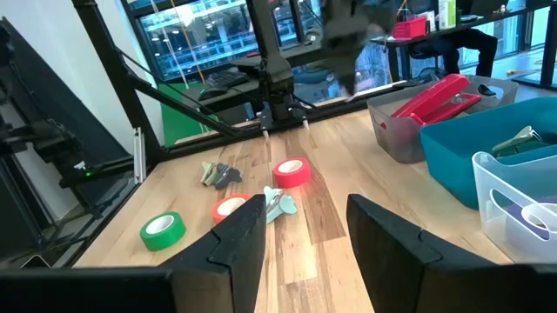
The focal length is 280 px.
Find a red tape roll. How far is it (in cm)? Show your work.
Position in the image: (292, 169)
Opposite edges: (275, 178), (309, 167)
Apparent size = √((309 - 275)² + (178 - 167)²) = 36 px
Real size ≈ 6.1 cm
Depth = focal length × real size / apparent size = 280 × 6.1 / 36 = 47.4 cm
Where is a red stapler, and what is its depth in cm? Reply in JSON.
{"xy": [438, 104], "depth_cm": 47.8}
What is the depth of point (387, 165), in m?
0.46
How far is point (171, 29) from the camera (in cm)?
346.2
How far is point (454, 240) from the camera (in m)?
0.29
